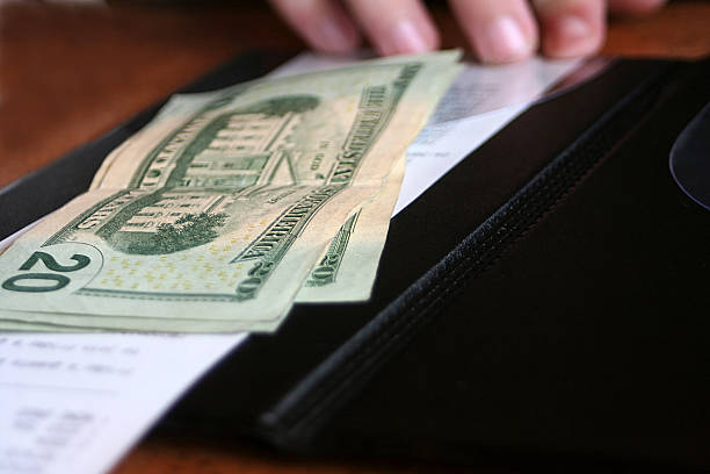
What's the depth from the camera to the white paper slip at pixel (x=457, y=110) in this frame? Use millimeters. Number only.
276
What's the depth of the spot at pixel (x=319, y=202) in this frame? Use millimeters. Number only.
226
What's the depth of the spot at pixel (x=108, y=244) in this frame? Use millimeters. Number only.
216
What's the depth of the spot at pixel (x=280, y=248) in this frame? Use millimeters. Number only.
209
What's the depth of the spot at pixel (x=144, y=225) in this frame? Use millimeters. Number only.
221
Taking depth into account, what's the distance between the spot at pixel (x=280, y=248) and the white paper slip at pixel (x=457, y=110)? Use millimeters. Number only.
85
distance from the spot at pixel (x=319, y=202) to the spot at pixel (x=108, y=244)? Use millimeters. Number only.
42
